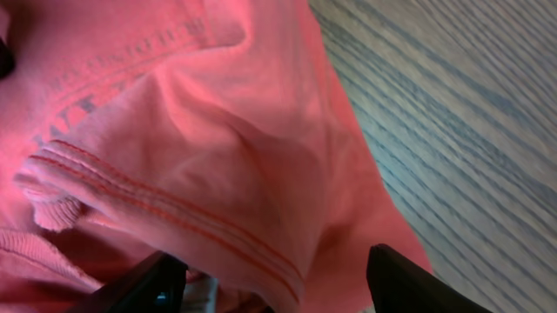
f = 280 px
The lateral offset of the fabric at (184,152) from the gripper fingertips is 3.0 centimeters to the left.
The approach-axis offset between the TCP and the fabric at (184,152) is 1.4 centimeters.
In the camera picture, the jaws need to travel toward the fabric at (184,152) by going up.
